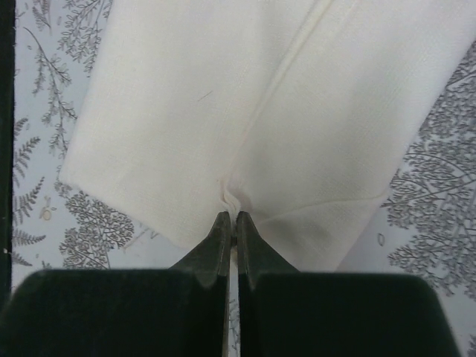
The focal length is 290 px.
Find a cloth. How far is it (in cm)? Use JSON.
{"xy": [280, 111], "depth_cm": 14.5}
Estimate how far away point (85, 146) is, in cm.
18.5
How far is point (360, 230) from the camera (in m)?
0.138
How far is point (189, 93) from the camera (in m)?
0.163
